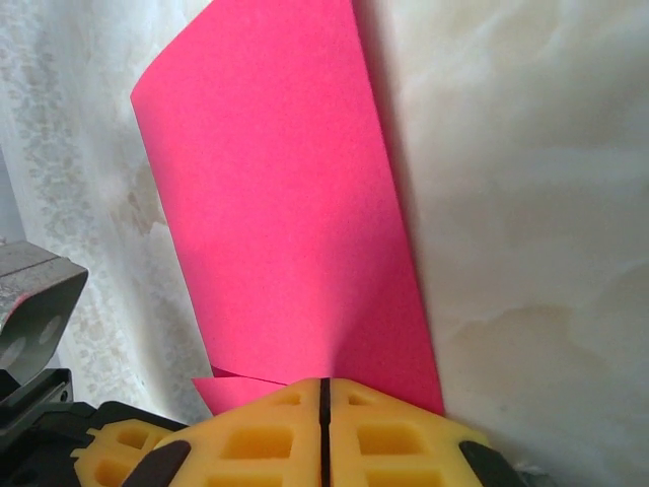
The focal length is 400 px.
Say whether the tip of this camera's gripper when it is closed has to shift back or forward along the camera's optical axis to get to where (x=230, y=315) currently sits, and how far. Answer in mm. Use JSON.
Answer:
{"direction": "forward", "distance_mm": 36}

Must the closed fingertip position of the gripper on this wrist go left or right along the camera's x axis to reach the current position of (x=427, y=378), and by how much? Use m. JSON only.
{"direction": "right", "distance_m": 0.019}

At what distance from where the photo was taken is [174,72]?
0.118 meters

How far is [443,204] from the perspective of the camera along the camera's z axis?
6.5cm

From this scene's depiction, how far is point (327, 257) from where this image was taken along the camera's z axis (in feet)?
0.284

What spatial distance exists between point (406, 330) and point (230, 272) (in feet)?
0.215

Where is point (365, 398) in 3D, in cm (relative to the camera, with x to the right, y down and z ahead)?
(0.8, 3.0, 7.9)

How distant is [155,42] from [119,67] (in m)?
0.039

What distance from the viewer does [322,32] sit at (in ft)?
0.242

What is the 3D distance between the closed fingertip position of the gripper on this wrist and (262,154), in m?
0.060

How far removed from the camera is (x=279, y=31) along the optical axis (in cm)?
8.2

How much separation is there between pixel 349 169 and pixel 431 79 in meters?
0.022

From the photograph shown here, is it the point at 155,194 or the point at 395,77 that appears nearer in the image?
the point at 395,77

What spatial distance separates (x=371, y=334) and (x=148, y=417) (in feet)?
0.396

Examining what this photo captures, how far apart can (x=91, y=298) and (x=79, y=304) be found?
0.208ft

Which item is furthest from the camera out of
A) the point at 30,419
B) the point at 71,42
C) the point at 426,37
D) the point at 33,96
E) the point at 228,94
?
the point at 33,96

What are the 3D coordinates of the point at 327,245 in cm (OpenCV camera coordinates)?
(0.1, -0.1, 8.6)

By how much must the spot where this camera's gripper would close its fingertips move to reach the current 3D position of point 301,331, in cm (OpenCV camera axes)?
(-0.6, -1.4, 0.7)

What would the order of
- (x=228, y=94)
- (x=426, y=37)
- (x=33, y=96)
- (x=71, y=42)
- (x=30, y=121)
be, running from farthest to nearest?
(x=30, y=121)
(x=33, y=96)
(x=71, y=42)
(x=228, y=94)
(x=426, y=37)

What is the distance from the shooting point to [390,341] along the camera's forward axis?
7.8 centimetres

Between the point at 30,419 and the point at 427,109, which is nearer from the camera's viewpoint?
the point at 427,109

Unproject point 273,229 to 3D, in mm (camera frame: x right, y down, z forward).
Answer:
(-13, -5, 100)

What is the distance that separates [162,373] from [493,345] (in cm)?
18.5

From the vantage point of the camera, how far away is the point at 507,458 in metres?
0.066

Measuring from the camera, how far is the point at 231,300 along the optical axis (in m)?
0.127

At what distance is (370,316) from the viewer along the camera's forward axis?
81mm

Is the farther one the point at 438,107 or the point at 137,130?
the point at 137,130
